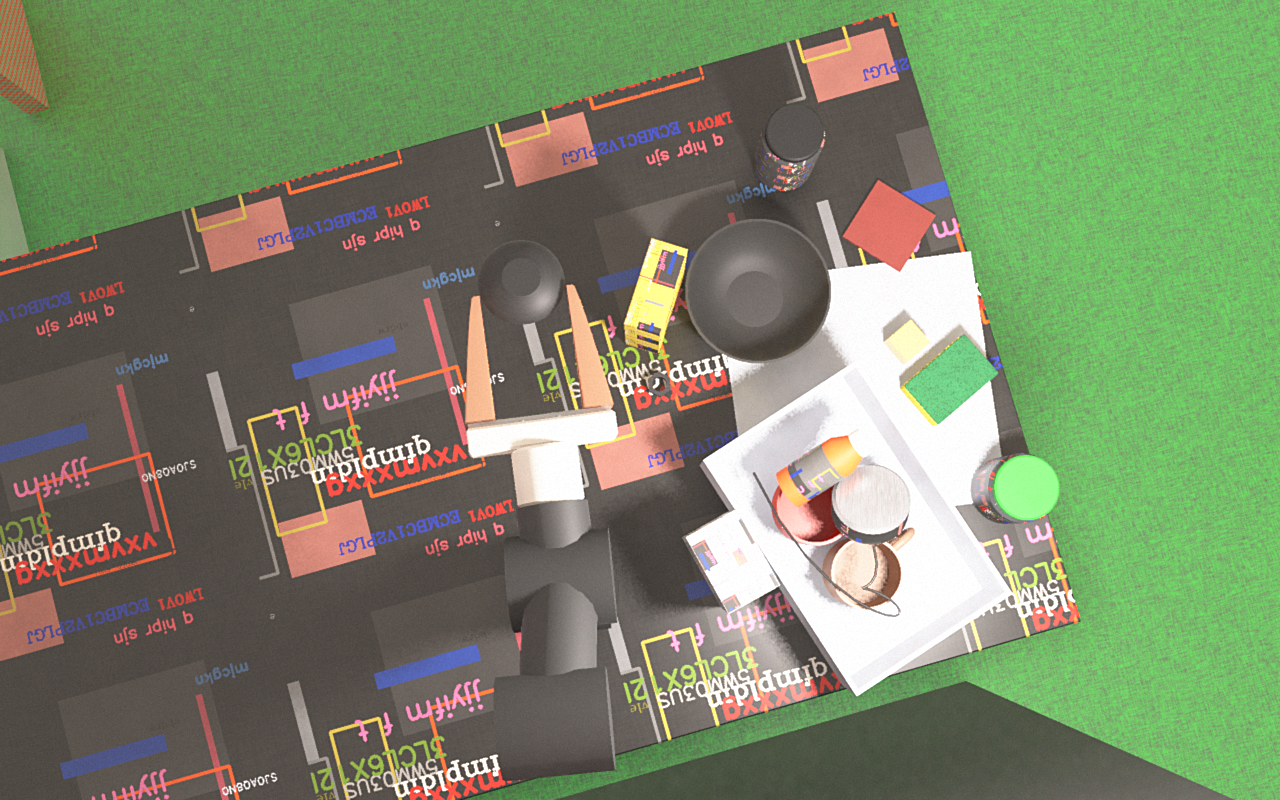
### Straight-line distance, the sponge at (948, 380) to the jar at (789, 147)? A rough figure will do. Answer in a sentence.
Taking depth into account, the sponge at (948, 380) and the jar at (789, 147) are 1 ft apart.

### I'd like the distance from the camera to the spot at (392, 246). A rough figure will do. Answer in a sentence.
By my estimate, the spot at (392, 246) is 6 ft from the camera.

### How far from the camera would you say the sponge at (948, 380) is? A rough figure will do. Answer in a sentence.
From where the picture was taken, the sponge at (948, 380) is about 6 ft away.

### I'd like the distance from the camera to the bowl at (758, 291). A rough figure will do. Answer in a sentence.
Measured from the camera, the bowl at (758, 291) is 6 ft away.

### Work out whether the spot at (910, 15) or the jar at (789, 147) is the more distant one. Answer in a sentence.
Between the spot at (910, 15) and the jar at (789, 147), the more distant from the lens is the spot at (910, 15).

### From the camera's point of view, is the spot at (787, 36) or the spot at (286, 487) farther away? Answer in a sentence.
In this photo, of the spot at (286, 487) and the spot at (787, 36), the more distant one is the spot at (787, 36).

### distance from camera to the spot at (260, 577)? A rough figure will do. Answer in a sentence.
Looking through the camera, the spot at (260, 577) is about 6 ft away.

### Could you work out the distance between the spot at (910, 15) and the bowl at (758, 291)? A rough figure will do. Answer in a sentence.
The real-world distance between the spot at (910, 15) and the bowl at (758, 291) is approximately 4 ft.

